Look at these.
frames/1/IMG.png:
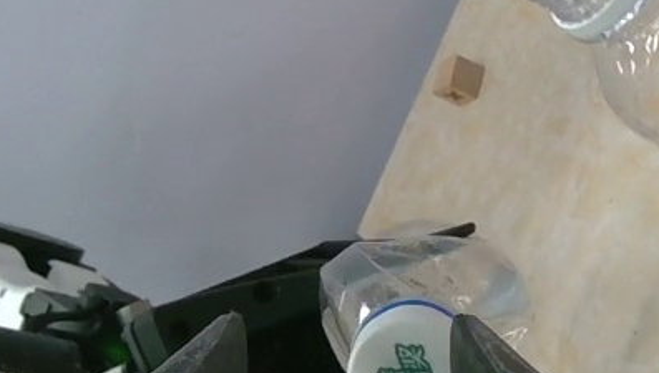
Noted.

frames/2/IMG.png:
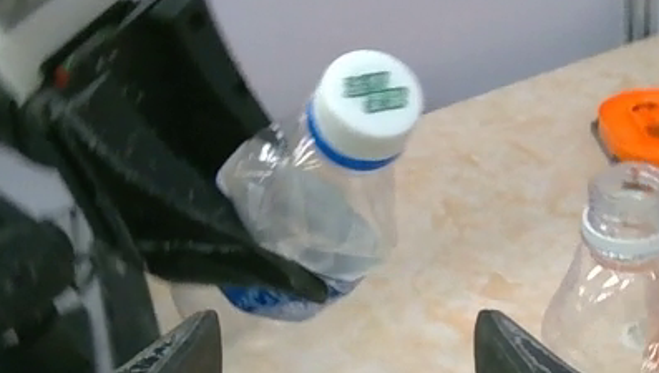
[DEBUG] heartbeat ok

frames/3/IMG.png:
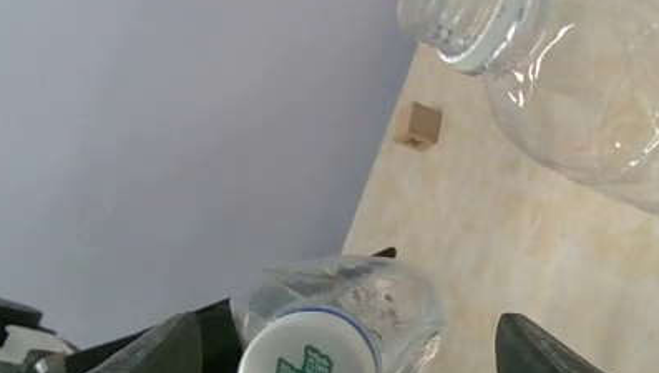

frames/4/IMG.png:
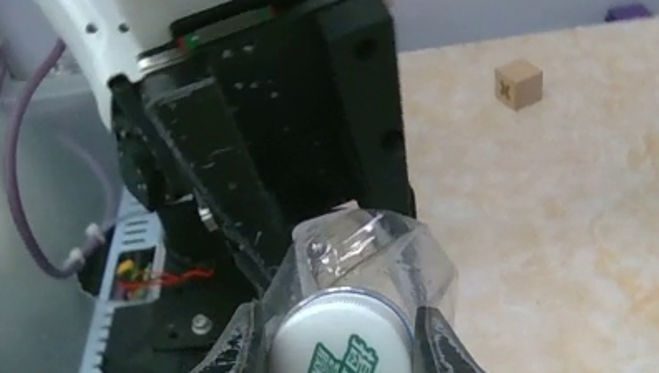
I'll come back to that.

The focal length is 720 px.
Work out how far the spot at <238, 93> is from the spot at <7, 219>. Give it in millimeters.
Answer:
458
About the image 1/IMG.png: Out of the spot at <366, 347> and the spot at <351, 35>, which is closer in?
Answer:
spot at <366, 347>
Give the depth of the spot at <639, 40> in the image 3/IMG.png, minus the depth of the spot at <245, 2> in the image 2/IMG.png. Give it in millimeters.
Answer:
-601
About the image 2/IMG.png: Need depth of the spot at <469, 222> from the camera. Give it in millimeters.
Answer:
608
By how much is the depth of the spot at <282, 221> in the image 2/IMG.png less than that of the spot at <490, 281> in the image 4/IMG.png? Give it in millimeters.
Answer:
249
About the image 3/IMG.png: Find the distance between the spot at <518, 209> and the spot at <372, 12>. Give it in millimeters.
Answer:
381
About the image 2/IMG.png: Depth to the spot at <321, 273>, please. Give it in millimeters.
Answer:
268
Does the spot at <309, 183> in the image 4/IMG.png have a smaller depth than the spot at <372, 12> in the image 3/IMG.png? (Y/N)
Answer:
Y
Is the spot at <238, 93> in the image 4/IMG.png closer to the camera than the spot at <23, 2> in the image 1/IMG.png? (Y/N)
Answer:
Y
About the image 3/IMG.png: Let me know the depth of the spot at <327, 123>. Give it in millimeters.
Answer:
796
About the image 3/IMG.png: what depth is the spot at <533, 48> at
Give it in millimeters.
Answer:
175
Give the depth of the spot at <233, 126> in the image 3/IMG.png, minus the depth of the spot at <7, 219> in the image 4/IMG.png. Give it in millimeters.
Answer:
158
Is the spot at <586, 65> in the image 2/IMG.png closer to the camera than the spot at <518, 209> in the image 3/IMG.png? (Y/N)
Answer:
N
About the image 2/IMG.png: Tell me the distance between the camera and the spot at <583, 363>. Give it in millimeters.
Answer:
247
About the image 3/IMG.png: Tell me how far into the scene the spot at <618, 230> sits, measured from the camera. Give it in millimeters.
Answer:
382
